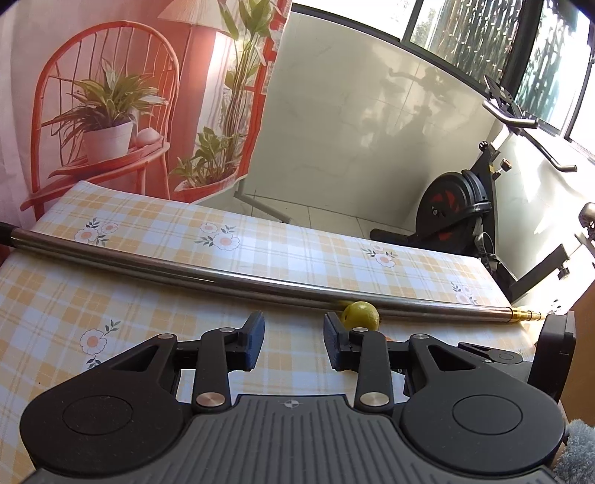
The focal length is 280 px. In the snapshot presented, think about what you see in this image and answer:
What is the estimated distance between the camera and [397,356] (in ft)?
0.30

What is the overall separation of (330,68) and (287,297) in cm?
116.8

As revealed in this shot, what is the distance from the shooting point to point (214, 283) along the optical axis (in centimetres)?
30.3

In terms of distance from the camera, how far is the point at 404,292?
0.41 m

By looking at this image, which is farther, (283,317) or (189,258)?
(189,258)

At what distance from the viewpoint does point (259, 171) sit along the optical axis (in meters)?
1.34

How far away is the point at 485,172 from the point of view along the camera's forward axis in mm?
968

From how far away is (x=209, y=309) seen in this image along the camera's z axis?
296mm

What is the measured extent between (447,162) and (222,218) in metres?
1.47

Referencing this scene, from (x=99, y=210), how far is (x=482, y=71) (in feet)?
6.47

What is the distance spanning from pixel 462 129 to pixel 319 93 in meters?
0.86

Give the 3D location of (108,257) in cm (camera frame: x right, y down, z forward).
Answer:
(-21.7, 0.7, 27.7)

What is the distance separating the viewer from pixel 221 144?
92.8 cm

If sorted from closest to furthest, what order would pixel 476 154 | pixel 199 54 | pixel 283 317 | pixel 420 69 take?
pixel 283 317 → pixel 199 54 → pixel 420 69 → pixel 476 154

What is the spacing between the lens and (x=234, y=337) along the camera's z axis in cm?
10.5

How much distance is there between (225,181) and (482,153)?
1.13 metres

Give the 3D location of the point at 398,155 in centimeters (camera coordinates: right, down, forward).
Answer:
(56.8, -51.7, 135.9)

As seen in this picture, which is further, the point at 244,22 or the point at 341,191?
the point at 341,191

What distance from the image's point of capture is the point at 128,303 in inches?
10.55

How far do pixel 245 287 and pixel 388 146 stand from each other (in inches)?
51.12

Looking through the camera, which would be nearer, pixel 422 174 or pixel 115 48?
pixel 115 48

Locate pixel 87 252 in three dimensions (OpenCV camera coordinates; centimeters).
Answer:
(-24.8, 0.1, 27.1)

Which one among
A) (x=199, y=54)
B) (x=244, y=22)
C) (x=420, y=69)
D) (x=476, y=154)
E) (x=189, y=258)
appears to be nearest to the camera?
(x=189, y=258)
